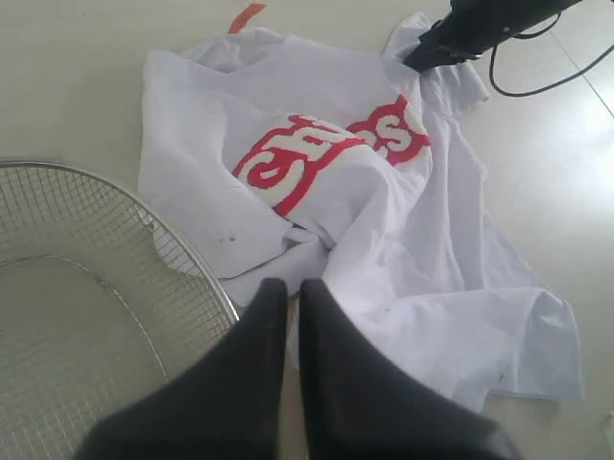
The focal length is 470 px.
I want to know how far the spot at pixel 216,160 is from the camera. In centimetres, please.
40.2 cm
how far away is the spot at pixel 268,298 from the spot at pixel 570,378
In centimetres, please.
51.7 cm
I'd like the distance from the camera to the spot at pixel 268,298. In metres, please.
0.101 m
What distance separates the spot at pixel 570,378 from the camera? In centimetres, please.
50.1 cm
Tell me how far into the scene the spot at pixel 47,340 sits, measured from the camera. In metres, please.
0.334 m
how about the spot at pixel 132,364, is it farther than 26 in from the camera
no
